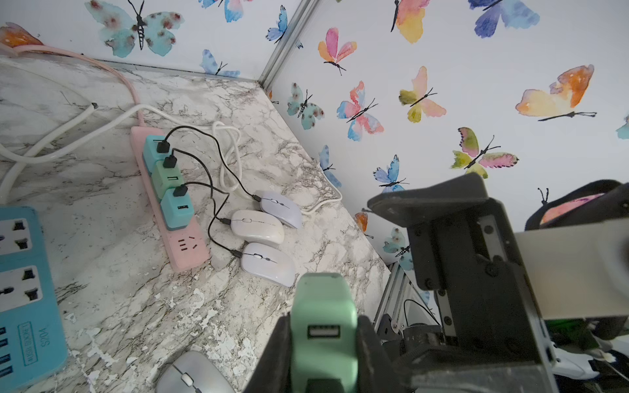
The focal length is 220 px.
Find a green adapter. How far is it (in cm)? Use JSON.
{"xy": [324, 315], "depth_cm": 7.4}
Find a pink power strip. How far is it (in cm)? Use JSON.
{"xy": [184, 242], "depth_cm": 31.6}
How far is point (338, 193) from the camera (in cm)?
71.6
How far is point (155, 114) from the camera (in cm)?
41.3
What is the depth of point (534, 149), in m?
0.491
